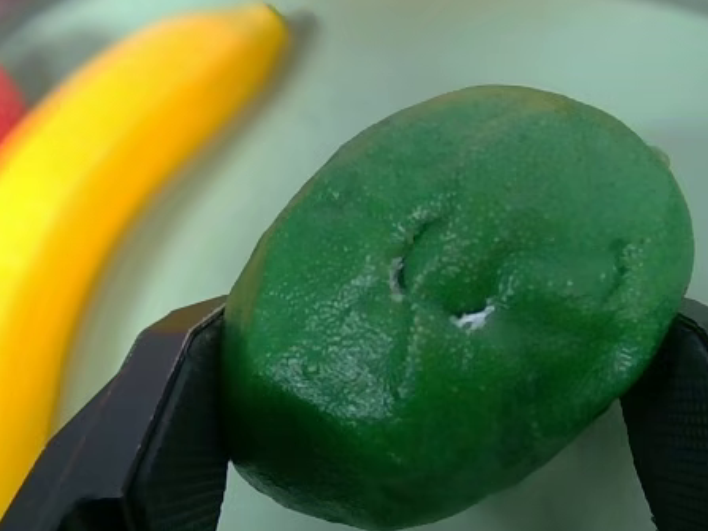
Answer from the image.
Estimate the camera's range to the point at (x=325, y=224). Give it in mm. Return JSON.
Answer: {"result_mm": 77}
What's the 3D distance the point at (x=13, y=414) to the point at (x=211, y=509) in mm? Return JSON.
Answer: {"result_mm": 76}
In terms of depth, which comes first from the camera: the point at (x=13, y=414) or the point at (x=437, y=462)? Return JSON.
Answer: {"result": "point at (x=437, y=462)"}
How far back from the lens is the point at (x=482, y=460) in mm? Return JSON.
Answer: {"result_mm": 71}
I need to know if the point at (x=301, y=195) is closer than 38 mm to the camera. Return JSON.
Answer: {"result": false}
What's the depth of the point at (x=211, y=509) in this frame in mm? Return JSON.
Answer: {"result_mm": 78}
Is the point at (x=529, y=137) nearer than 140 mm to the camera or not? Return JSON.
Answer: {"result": true}
